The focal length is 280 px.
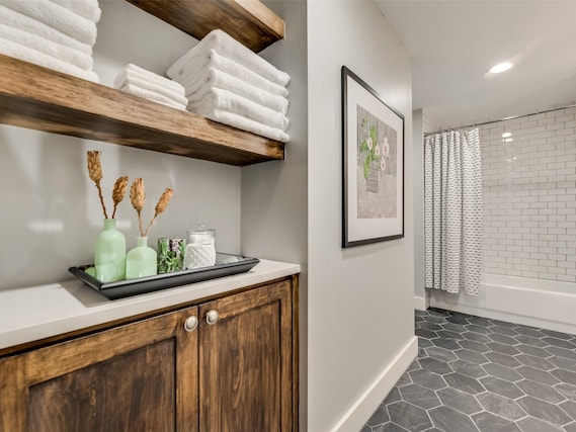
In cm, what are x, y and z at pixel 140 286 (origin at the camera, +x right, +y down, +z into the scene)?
(-37, 18, 69)

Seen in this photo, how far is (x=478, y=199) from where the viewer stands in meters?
3.12

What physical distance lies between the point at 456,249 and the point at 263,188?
277 cm

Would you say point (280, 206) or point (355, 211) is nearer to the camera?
point (280, 206)

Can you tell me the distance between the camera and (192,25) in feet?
3.74

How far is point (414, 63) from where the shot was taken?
231cm

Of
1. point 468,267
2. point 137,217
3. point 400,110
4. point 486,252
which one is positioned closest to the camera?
point 137,217

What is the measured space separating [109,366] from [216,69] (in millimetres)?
925

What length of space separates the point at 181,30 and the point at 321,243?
1086mm

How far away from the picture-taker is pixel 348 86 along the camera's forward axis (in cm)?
138

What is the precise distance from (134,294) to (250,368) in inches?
18.6

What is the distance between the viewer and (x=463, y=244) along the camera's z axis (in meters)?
3.19

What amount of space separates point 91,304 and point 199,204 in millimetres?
634

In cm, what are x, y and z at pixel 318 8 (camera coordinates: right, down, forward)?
(13, -89, 120)

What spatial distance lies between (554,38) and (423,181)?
1.62 meters

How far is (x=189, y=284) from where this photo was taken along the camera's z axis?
0.82m

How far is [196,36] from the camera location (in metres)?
1.21

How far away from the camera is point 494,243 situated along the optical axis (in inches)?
144

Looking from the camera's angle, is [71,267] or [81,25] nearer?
[81,25]

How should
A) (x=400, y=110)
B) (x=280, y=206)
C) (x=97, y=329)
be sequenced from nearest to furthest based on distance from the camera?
(x=97, y=329)
(x=280, y=206)
(x=400, y=110)

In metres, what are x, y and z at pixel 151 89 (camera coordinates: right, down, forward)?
(-0.41, -0.38, 0.83)

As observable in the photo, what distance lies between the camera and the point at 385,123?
1.75 metres

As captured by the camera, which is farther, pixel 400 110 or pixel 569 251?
pixel 569 251
